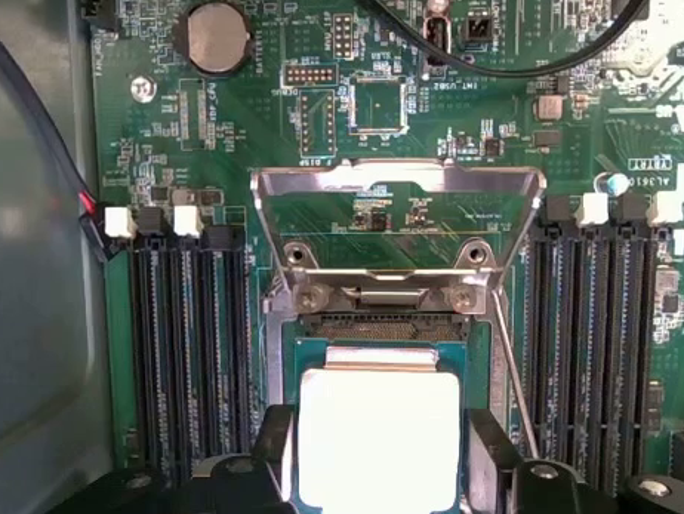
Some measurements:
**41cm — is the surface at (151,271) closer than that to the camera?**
Yes.

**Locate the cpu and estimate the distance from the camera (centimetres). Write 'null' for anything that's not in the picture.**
(379,449), 14.0cm

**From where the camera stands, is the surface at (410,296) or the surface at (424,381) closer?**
The surface at (424,381) is the nearer one.

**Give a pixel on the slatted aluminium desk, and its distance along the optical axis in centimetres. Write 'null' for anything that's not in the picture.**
null

